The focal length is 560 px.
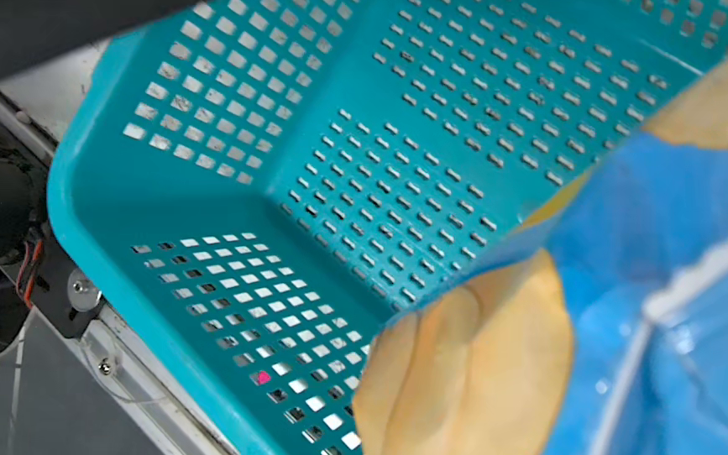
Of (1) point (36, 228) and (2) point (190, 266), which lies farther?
(1) point (36, 228)

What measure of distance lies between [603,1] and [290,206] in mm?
197

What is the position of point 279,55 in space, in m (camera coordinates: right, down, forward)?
(-0.043, -0.084, 0.302)

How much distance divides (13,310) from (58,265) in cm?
5.1

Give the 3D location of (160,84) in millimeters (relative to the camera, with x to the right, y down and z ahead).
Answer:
(-92, -62, 271)

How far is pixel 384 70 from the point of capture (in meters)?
0.319

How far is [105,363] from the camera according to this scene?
0.380 metres

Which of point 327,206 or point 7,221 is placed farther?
point 7,221

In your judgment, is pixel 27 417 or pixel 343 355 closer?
pixel 343 355

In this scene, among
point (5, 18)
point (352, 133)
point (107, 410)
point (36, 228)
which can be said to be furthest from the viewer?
point (36, 228)

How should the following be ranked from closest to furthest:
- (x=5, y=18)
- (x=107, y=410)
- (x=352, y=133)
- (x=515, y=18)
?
(x=5, y=18) → (x=515, y=18) → (x=352, y=133) → (x=107, y=410)

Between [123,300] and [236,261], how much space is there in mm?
62

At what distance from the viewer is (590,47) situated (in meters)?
0.271

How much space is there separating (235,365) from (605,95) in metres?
0.208

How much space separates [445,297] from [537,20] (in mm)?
247

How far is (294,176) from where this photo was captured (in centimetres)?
33.6

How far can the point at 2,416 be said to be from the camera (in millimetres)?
419

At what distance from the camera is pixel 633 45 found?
262mm

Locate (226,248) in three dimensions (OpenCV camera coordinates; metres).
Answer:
(-0.070, 0.010, 0.302)

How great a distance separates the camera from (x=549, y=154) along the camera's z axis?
275 millimetres

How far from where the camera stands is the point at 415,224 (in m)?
0.302

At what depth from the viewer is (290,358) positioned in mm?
259

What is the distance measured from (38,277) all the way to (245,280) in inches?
7.75
